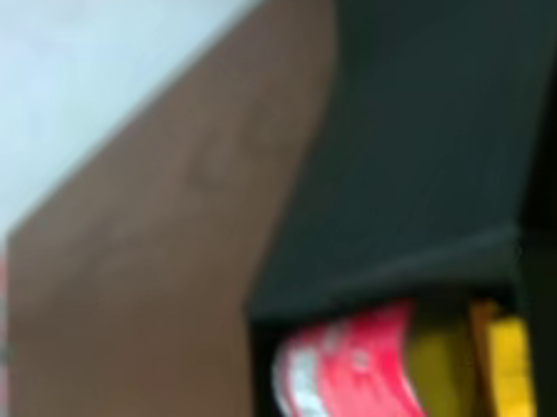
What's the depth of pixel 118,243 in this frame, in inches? Around 31.9 inches.
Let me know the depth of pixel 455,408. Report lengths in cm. Around 35.1 centimeters.
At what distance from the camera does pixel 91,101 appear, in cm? Around 83.5 centimeters.
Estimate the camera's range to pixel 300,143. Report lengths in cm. Around 55.6 centimeters.
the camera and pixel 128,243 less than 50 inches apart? Yes.
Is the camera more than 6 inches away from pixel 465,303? Yes.
